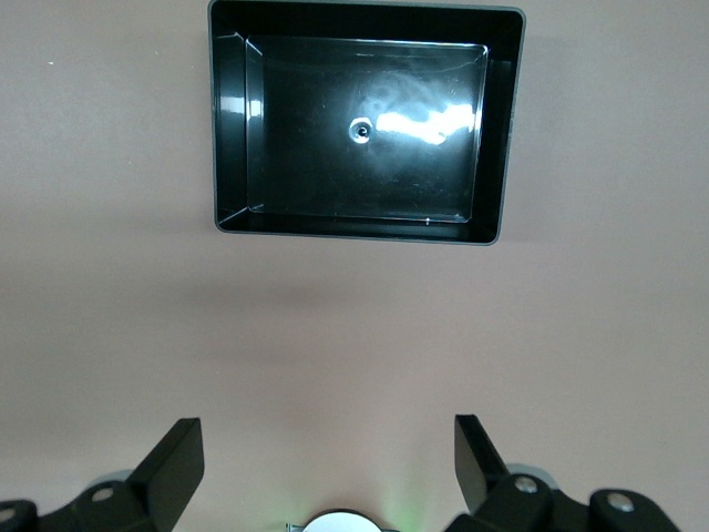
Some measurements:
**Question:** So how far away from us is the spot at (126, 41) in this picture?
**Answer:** 21.1 in

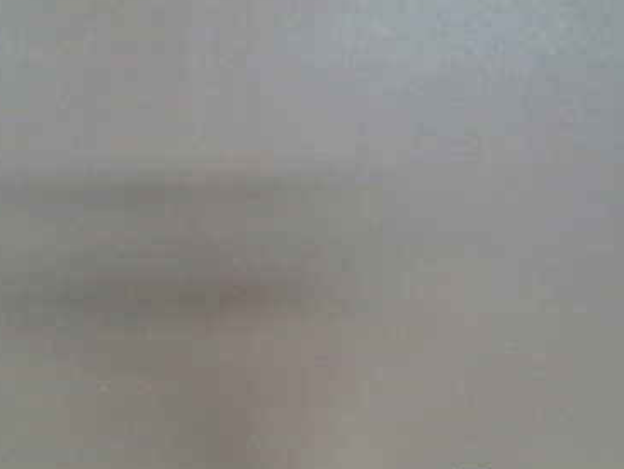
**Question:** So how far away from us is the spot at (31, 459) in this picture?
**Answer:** 27.5 in

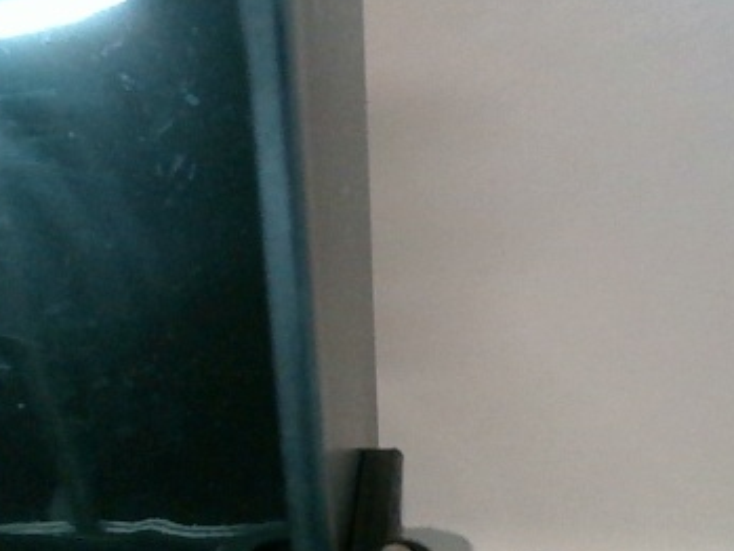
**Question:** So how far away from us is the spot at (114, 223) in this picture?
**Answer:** 8.0 in

